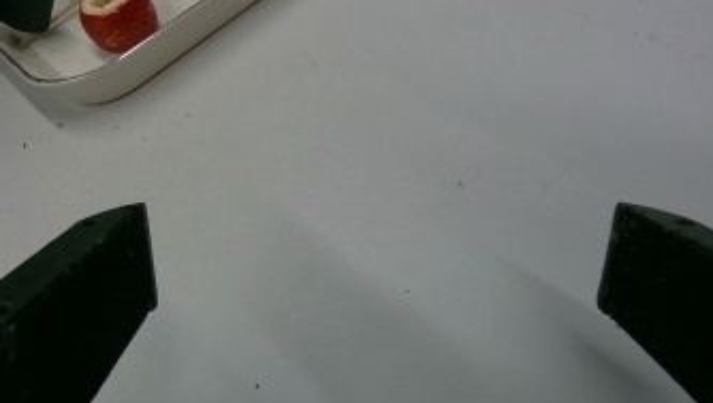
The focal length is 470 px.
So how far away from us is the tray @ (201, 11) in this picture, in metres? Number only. 0.180
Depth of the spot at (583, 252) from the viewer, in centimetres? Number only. 12.0
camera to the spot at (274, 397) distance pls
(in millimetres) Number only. 110
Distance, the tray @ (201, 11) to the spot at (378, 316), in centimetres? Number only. 14.0
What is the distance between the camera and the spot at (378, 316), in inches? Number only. 4.6
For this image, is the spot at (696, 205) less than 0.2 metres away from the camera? yes
